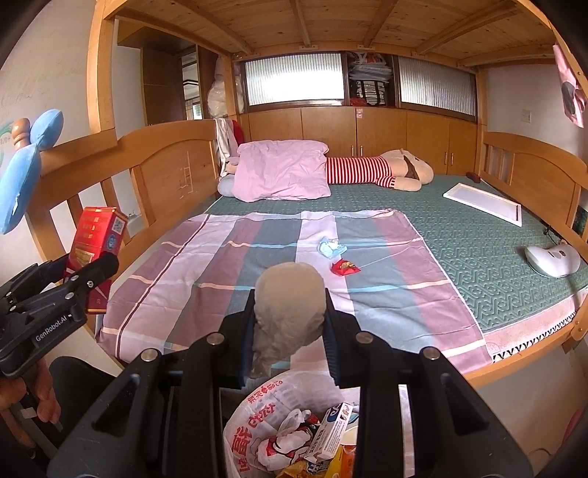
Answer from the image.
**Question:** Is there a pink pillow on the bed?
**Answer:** Yes, a pink pillow is at the far end of the bed.

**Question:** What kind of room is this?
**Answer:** A bedroom with a wooden-framed bed.

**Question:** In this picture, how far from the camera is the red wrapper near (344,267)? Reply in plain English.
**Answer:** Estimated at 0.574 metres.

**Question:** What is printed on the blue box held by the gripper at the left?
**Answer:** The box held at the left is red, not blue.

